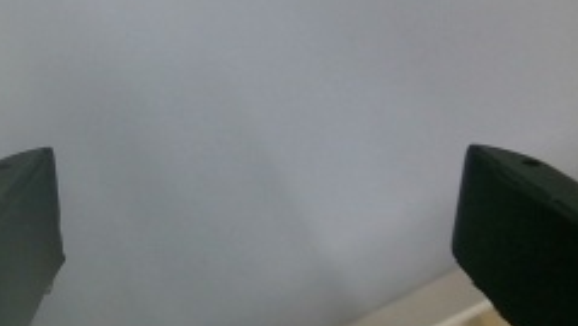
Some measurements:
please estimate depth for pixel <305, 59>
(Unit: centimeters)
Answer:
about 22.3 cm
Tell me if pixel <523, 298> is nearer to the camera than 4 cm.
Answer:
no
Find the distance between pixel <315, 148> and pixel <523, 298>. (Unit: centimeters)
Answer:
about 14.4 cm
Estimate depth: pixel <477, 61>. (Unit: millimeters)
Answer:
about 232 mm
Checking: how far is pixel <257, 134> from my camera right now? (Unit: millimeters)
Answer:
about 223 mm
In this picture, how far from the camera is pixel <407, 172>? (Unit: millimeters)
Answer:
about 233 mm
